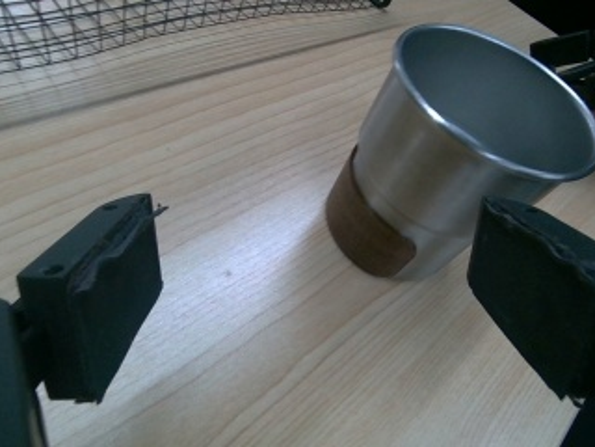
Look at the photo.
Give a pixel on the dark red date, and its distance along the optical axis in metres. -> Not visible.
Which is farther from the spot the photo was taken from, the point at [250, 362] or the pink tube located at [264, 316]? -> Pink tube not found.
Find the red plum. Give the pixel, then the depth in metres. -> Not in this picture.
